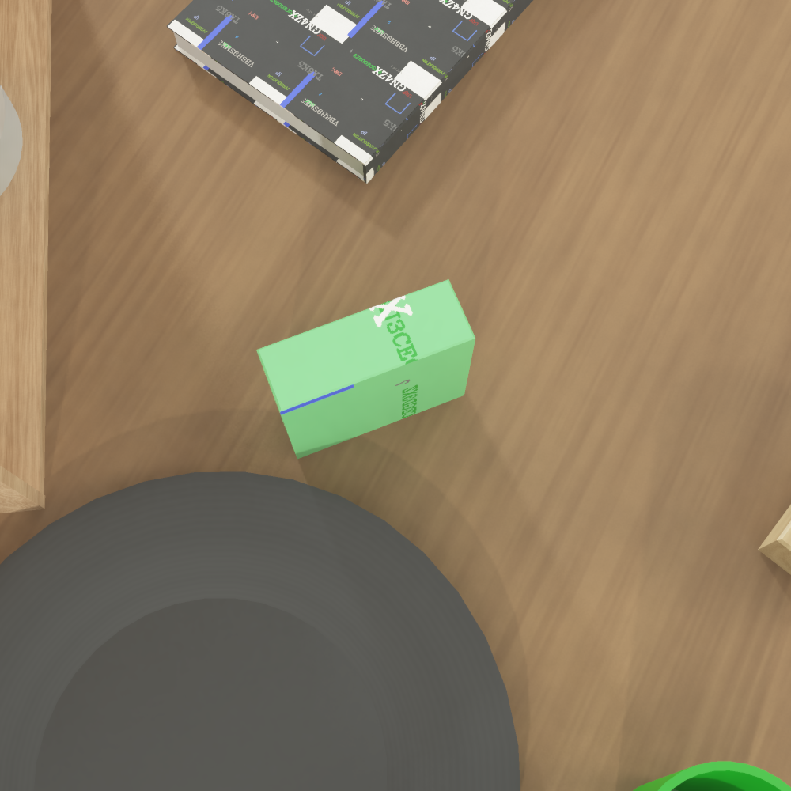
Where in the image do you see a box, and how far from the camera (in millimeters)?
[370, 368], 400 millimeters

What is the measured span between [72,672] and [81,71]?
0.310 m

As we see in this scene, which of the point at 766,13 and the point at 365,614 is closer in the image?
the point at 365,614

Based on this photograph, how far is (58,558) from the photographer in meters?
0.436

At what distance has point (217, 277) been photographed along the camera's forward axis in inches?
19.48

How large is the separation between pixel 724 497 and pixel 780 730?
0.102 meters

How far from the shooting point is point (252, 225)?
50.4cm

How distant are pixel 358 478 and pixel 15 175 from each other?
0.769ft

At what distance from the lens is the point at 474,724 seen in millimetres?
414

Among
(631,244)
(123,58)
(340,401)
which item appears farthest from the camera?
(123,58)

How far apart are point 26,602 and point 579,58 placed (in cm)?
38.6

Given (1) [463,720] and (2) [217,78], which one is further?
(2) [217,78]

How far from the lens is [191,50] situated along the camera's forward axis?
53.0 cm

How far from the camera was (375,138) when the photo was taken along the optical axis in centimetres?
49.9

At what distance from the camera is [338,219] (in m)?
0.505

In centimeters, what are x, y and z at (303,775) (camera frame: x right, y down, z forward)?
(-3.8, 15.9, 41.8)

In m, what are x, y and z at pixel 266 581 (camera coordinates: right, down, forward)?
(-0.057, 0.082, 0.440)

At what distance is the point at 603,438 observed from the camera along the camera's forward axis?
46.8 cm
